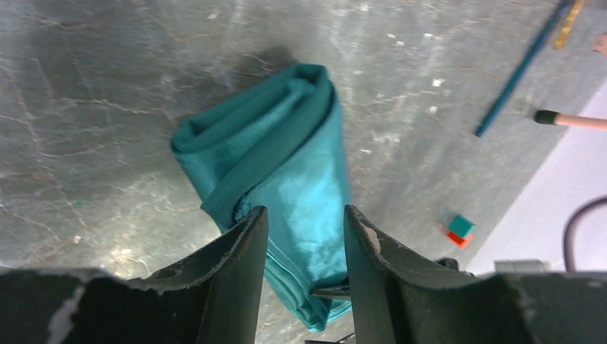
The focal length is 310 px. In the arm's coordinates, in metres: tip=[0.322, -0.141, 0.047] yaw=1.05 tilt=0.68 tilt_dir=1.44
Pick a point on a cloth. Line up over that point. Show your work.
Cloth: pixel (258, 148)
Where the gripper would land: (287, 196)
Offset right in the picture ≈ -0.013 m
Offset up in the picture ≈ 0.032 m
Picture right, in the arm's axes = (cos(yaw), sin(yaw)) = (cos(1.05), sin(1.05)) = (0.498, 0.867)
Picture up, in the arm's axes = (-sin(yaw), cos(yaw)) = (-0.867, 0.498)
Move = offset right · picture right + offset up · picture up = -0.013 · (0.498, 0.867) + 0.032 · (-0.867, 0.498) = (-0.034, 0.005) m
Goal = tip + move = (0.322, -0.141) + (-0.034, 0.005) = (0.288, -0.136) m
Distance to move = √((-0.034)² + 0.005²) = 0.034 m
Already lined up (within 0.02 m)? 0.034 ≥ 0.02, so no
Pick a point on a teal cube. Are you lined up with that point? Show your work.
Teal cube: pixel (462, 227)
Where the gripper would land: (287, 196)
Offset right in the picture ≈ 0.310 m
Offset up in the picture ≈ -0.236 m
Picture right, in the arm's axes = (cos(yaw), sin(yaw)) = (cos(1.05), sin(1.05)) = (0.498, 0.867)
Picture up, in the arm's axes = (-sin(yaw), cos(yaw)) = (-0.867, 0.498)
Move = offset right · picture right + offset up · picture up = 0.310 · (0.498, 0.867) + (-0.236) · (-0.867, 0.498) = (0.359, 0.151) m
Goal = tip + move = (0.322, -0.141) + (0.359, 0.151) = (0.681, 0.010) m
Distance to move = √(0.359² + 0.151²) = 0.389 m
Lined up (within 0.02 m)? 0.389 ≥ 0.02, so no
